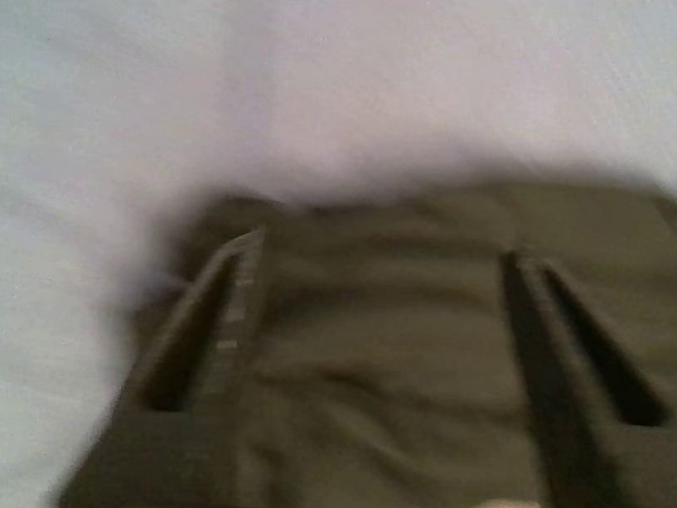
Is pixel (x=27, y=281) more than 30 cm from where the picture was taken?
no

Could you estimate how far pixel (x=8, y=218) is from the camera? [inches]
8.0 in

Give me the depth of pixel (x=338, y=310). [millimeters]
253 mm

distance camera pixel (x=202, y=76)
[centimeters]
22.0 cm

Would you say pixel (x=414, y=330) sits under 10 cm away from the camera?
no

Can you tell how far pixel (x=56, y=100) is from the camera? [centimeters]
20.4 cm

